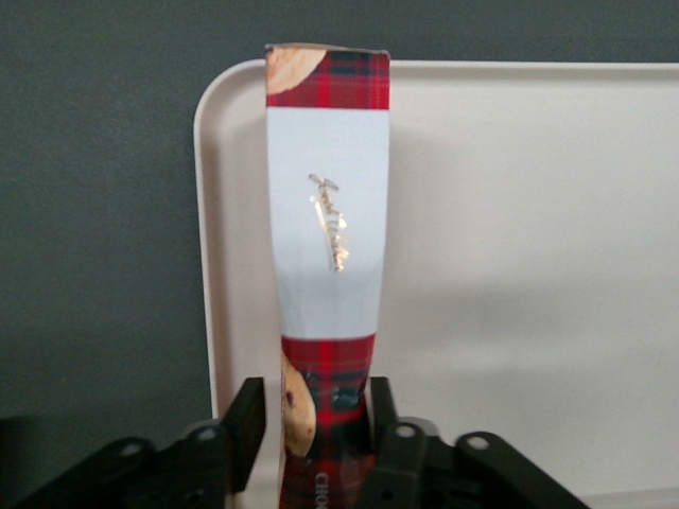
For the log: distance between the surface at (x=155, y=318) and the red cookie box at (x=327, y=255)?
=> I'd say 0.134 metres.
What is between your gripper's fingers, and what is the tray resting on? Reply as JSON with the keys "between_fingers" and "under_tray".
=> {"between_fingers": "cookie box", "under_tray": "dark surface"}
Estimate the camera's range to the tray at (x=530, y=265).
=> Roughly 0.239 metres.
Which lies at a shorter distance from the camera: the red cookie box at (x=327, y=255) or the surface at (x=225, y=150)?
=> That's the red cookie box at (x=327, y=255).
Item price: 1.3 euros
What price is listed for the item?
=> 1.3 euros
Depth of the surface at (x=404, y=144) from the viewer?
=> Close to 0.222 metres.
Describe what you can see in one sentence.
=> A narrow cookie box with red tartan ends and a pale middle bearing a shiny gold mark is between two black gripper fingers, over a cream tray on a dark surface.
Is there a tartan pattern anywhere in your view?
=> Yes, there is a tartan pattern on the box.
